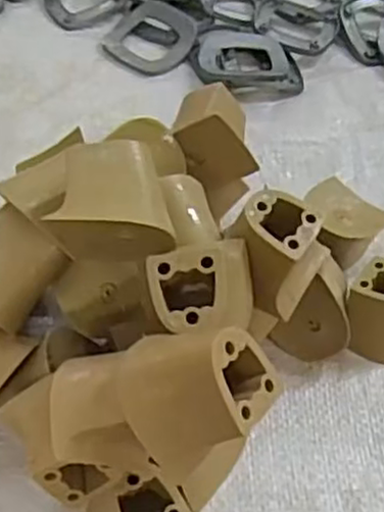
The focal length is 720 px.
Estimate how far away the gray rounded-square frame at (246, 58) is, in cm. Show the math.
Edge pixels: (189, 61), (302, 76)
True span ~ 8.0 cm
Span in the image = sqrt((302 - 189)**2 + (76 - 61)**2) = 114 px
Distance = focal length * true span / span in the image = 720 * 8.0 / 114 = 50.5 cm
